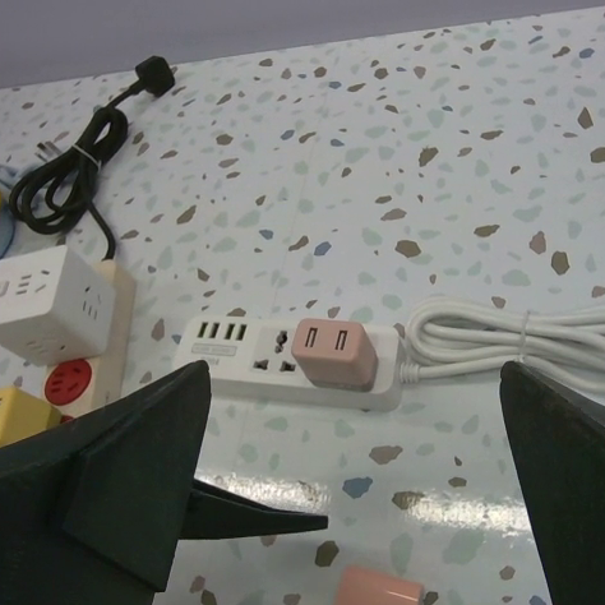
### If I poke the right side of the cream power strip located at (248,351), as seen in the image, does it move closer to the white cube adapter located at (46,305)?
yes

### From the camera's view, if a tape measure were pulled out from the white cube adapter located at (46,305) to reach the gripper, which way would it extend, left or right?
right

